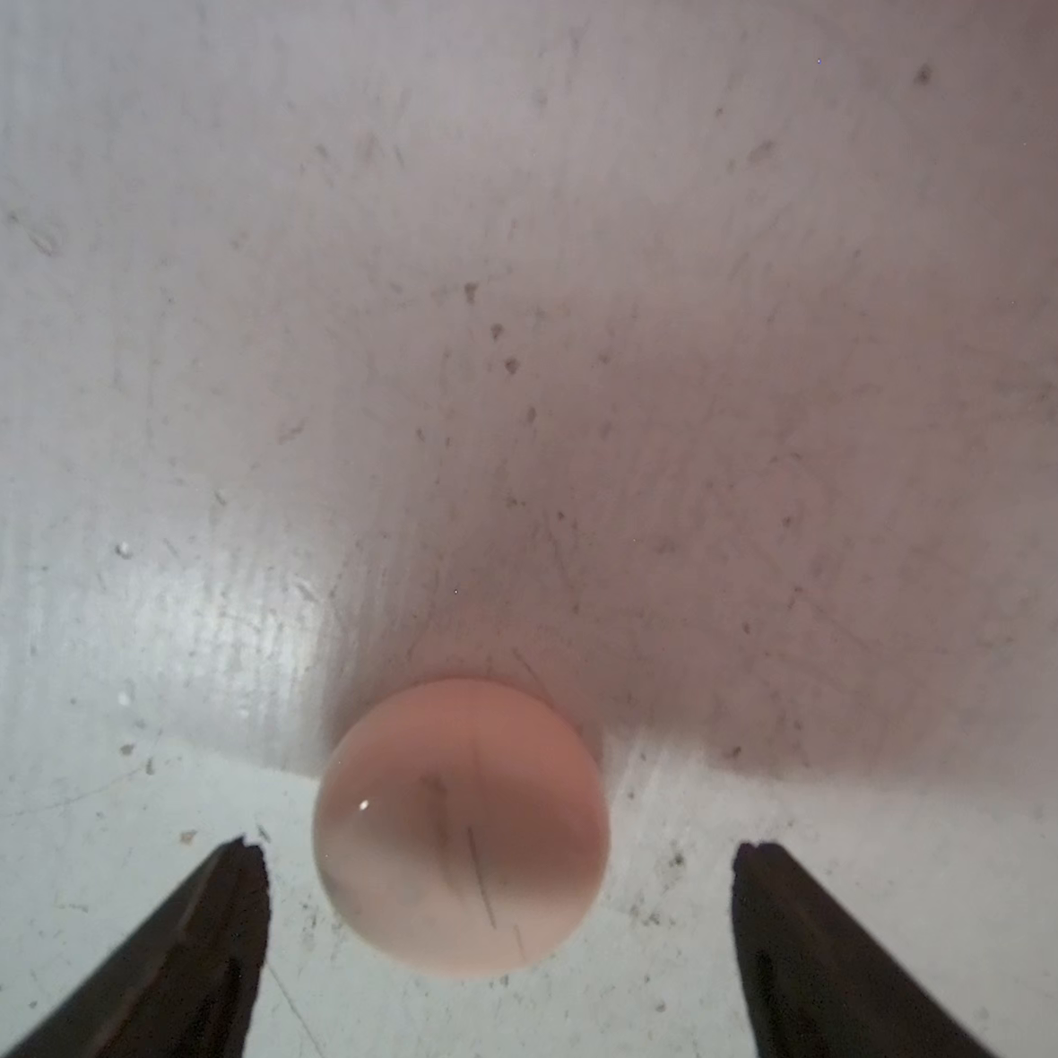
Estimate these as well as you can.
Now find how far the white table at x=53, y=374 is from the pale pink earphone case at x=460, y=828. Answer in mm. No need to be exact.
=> 89 mm
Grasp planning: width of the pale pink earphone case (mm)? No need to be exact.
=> 48 mm
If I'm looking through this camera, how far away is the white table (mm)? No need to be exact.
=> 91 mm
